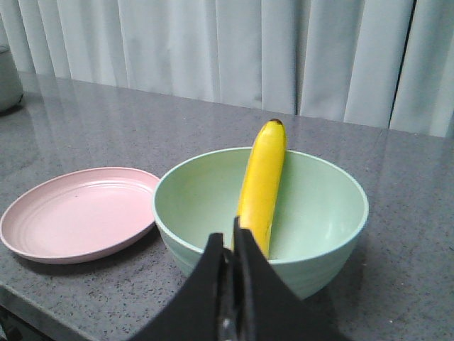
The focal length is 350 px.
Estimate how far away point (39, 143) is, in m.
0.693
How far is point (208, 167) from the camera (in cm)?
40.9
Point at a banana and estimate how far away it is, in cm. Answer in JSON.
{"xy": [262, 177], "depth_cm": 37.7}
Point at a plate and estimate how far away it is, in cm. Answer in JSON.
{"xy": [82, 216], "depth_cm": 46.2}
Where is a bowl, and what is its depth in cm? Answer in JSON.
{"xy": [322, 206], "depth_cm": 38.4}
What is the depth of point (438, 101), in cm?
66.9
